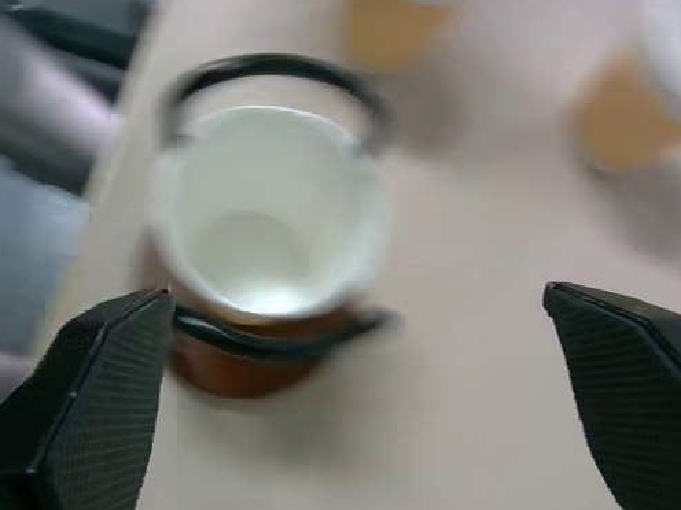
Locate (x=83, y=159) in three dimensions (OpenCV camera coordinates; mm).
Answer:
(-224, -83, 454)

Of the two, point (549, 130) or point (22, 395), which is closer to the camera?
point (22, 395)

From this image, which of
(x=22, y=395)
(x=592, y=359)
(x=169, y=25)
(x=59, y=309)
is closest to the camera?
(x=22, y=395)

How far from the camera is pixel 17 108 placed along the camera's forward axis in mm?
390

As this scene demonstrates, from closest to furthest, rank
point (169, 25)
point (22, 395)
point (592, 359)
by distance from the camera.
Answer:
point (22, 395) → point (592, 359) → point (169, 25)

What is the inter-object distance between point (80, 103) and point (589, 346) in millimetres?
456

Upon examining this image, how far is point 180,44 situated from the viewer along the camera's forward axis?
0.288 meters

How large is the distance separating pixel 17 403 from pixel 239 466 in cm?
19.8

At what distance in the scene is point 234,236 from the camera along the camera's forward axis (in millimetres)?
265

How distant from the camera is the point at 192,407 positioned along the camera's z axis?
24.3cm

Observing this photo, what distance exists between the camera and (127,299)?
89mm

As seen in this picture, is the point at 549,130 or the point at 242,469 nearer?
the point at 242,469

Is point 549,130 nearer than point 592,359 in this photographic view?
No

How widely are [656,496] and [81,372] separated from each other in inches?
3.00

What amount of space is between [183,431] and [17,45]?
1.068 ft

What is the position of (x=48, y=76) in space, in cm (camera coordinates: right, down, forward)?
(-23.2, -14.3, 41.1)

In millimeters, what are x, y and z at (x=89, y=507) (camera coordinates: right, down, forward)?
(-30, 30, 63)

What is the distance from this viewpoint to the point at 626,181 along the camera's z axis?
337mm

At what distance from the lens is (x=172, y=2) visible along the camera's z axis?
0.966ft

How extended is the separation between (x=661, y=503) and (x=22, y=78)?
0.453 m

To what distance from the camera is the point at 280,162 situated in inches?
8.55

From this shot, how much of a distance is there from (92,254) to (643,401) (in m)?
0.235

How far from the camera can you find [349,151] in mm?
193
